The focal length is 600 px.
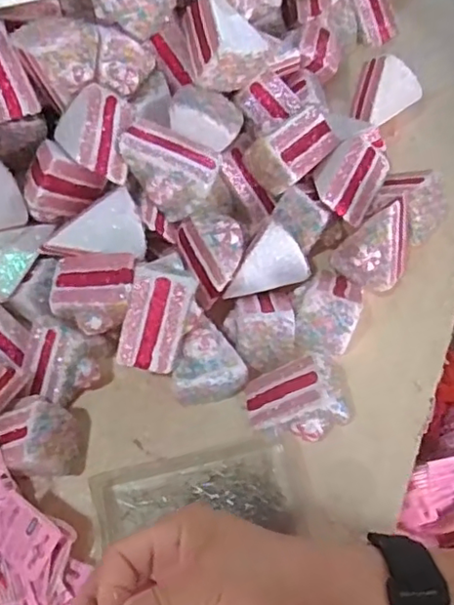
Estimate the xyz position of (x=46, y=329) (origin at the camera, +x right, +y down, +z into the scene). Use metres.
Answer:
(-0.166, 0.025, 0.554)

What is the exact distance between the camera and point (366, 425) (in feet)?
1.893

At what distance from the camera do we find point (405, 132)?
2.465 feet

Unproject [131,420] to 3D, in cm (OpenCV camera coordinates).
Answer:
(-9.3, 11.4, 57.9)

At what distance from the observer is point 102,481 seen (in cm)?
54.3

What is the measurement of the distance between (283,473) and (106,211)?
0.284 meters

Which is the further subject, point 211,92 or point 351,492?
point 211,92

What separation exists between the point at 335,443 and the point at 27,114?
43.6 cm

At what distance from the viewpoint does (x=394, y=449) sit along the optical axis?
1.855 ft

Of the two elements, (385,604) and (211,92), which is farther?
(211,92)

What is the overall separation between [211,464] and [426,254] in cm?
34.1

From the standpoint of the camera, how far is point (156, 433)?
57.2cm

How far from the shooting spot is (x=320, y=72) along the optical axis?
0.719 metres

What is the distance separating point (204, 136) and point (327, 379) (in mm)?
265

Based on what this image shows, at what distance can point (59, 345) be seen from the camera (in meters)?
0.552

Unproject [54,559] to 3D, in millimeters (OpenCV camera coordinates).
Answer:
(-139, 207, 476)

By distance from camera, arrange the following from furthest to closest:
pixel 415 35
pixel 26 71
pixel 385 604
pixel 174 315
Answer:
1. pixel 415 35
2. pixel 26 71
3. pixel 174 315
4. pixel 385 604

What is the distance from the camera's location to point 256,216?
0.684 meters

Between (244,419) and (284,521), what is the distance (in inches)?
4.12

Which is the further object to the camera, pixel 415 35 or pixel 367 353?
pixel 415 35

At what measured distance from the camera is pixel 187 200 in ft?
1.889

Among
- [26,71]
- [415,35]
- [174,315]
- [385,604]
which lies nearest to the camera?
[385,604]

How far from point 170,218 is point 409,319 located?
0.270 m
